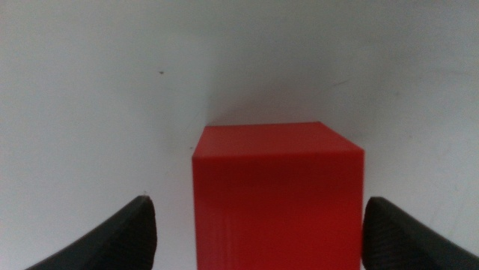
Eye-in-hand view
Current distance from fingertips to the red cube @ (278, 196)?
My estimate: 2.3 centimeters.

